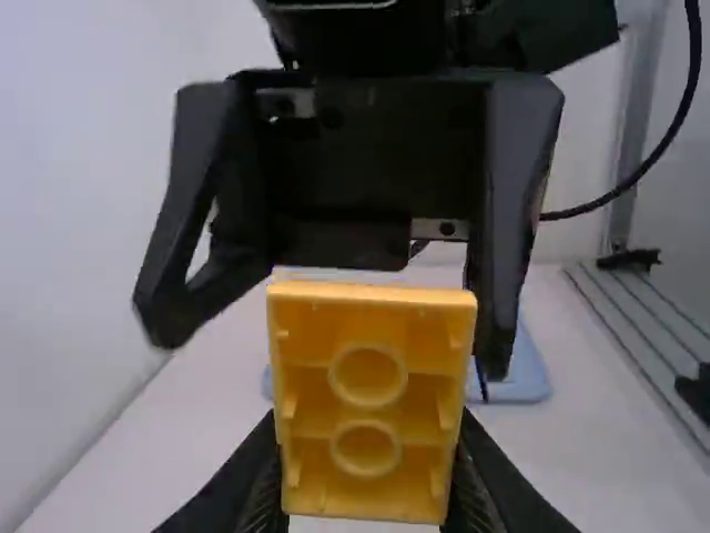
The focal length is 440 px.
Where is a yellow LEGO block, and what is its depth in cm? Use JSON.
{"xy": [369, 420], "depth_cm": 7.2}
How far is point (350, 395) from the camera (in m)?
0.071
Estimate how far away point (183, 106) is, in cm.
12.3
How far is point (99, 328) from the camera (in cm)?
55.9
